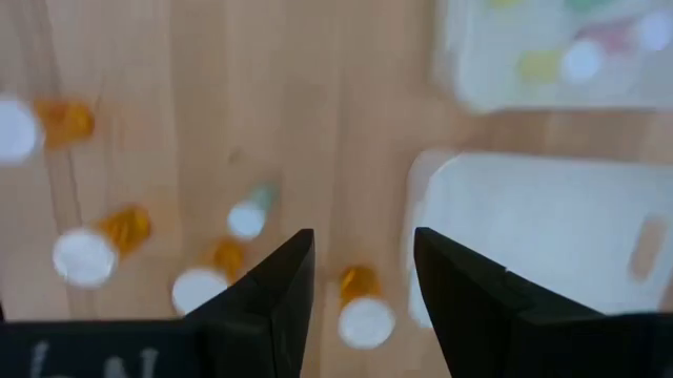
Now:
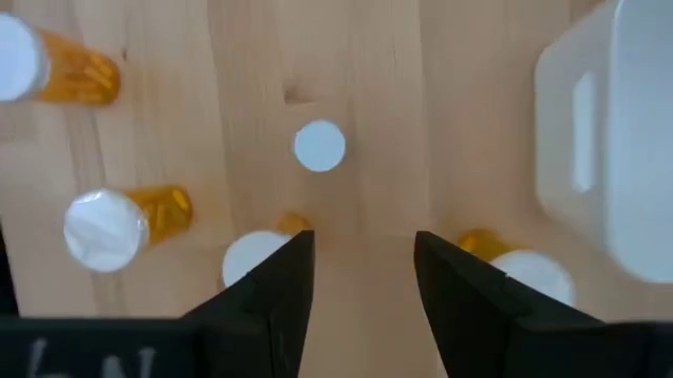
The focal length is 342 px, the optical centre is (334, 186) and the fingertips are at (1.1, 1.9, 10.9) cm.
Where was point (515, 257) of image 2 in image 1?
[364, 302]
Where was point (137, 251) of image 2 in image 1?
[111, 271]
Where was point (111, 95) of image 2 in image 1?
[86, 135]
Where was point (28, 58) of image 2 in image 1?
[28, 133]
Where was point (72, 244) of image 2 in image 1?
[61, 266]
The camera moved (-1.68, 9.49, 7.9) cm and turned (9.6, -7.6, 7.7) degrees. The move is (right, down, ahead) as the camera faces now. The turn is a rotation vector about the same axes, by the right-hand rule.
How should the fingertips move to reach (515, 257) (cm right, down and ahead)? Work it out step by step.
Match in image 1: (364, 302)
Lens distortion: small
Corrected for the turn = (364, 302) rotated by (-9.6, 7.6, -7.7) degrees = (436, 365)
Shift in y = 365 - 257 = 108 px
Pixels from centre = 365 - 186 = 179 px
Depth = (focal length · move down - pixels from centre · move ahead) / shift = (342 · 9.49 - 179 · 7.9) / 108 = (3245.58 - 1414.1) / 108 = 1831.48 / 108 = 17.0 cm
Right of the camera = (x - centre x) · depth / focal length = (515 - 334) · 17.0 / 342 = 9.0 cm
Down from the camera = (y - centre y) · depth / focal length = (257 - 186) · 17.0 / 342 = 3.5 cm
Offset = (right, down, depth) - fingertips = (9.0, 3.5, 17.0) - (1.1, 1.9, 10.9) = (7.9, 1.6, 6.1) cm
Is that point where the fingertips would close? no
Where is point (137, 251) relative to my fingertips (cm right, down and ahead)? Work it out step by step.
Match in image 1: (111, 271)
Lens distortion: small
Corrected for the turn = (111, 271) rotated by (-9.6, 7.6, -7.7) degrees = (176, 353)
Shift in y = 353 - 251 = 102 px
Pixels from centre = 353 - 186 = 167 px
Depth = (focal length · move down - pixels from centre · move ahead) / shift = (342 · 9.49 - 167 · 7.9) / 102 = (3245.58 - 1319.3) / 102 = 1926.28 / 102 = 18.9 cm
Right of the camera = (x - centre x) · depth / focal length = (137 - 334) · 18.9 / 342 = -10.9 cm
Down from the camera = (y - centre y) · depth / focal length = (251 - 186) · 18.9 / 342 = 3.6 cm
Offset = (right, down, depth) - fingertips = (-10.9, 3.6, 18.9) - (1.1, 1.9, 10.9) = (-12.0, 1.7, 8.0) cm
Is that point where the fingertips would close? no
